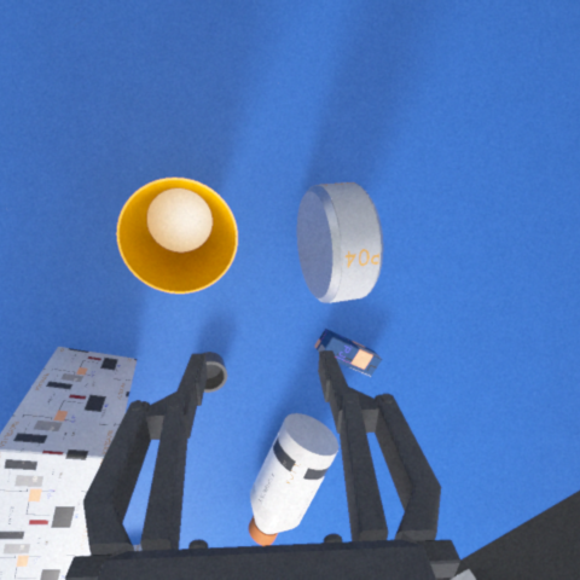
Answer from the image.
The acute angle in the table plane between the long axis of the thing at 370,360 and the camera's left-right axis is 31°.
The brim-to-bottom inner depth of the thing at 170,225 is 6.5 centimeters.
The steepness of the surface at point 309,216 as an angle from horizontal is 90°.
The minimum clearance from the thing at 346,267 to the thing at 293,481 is 13.4 centimeters.
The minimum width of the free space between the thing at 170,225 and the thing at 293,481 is 17.6 centimeters.
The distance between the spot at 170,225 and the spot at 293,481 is 24.5 centimeters.
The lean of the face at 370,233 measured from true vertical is 70°.
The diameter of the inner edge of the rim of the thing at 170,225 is 6.5 centimeters.
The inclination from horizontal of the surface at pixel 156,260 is 82°.
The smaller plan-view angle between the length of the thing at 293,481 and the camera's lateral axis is 66°.
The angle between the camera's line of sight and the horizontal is 64°.
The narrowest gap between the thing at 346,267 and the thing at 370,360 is 5.2 centimeters.
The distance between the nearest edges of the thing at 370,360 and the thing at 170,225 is 13.5 centimeters.
